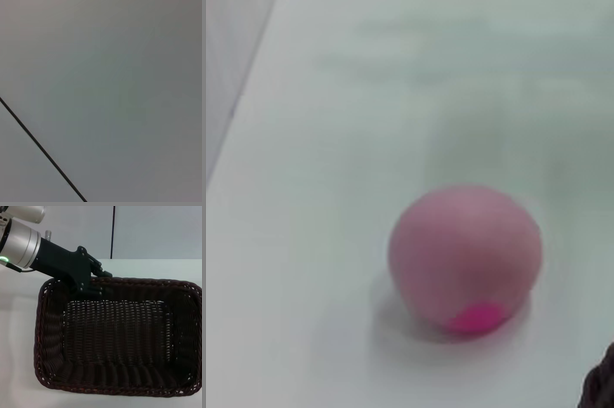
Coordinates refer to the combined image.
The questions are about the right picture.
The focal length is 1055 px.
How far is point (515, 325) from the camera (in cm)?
45.7
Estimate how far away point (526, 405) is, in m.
0.422
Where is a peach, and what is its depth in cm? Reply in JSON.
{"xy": [462, 258], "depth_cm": 41.1}
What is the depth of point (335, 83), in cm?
61.9
